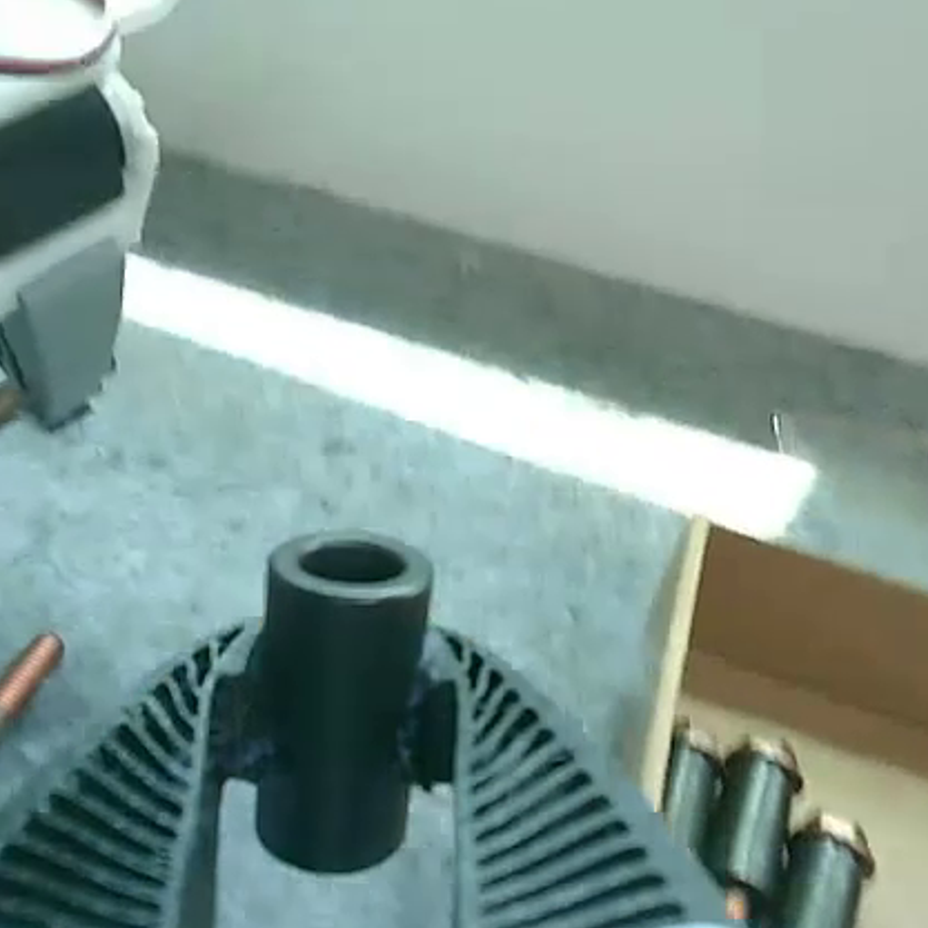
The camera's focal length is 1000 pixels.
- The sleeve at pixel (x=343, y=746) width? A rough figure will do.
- ~0.02 m
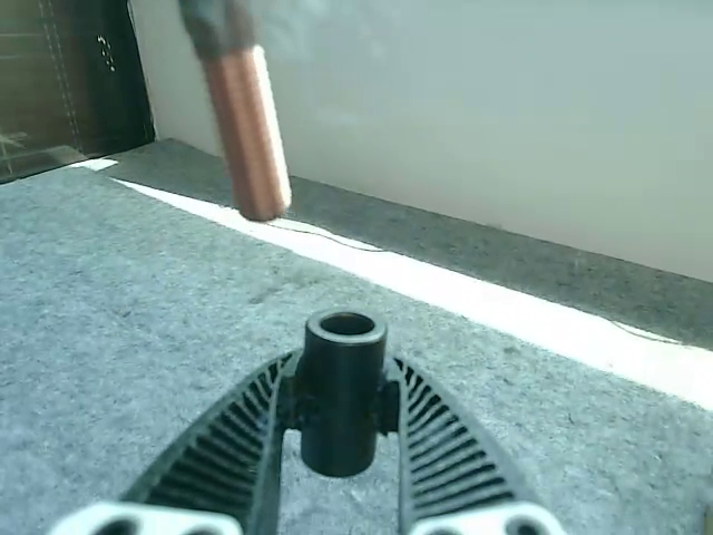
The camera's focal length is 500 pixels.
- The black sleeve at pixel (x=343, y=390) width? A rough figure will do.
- ~0.02 m
